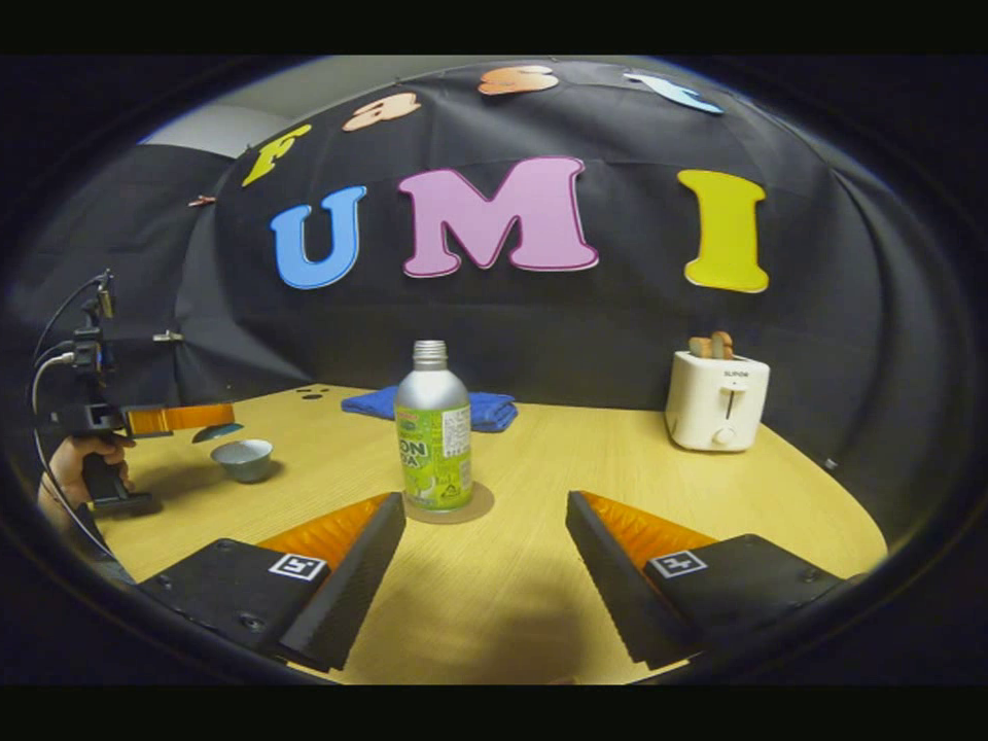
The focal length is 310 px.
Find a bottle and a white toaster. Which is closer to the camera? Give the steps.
Bottle: at (434, 431), depth: about 24.7 cm
White toaster: at (715, 399), depth: about 33.7 cm
Depths: 24.7 < 33.7
Closer to the camera: bottle
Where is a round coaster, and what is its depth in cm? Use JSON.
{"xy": [480, 504], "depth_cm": 27.9}
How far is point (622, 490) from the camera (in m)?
0.288
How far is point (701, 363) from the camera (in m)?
0.346
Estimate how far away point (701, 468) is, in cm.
30.8
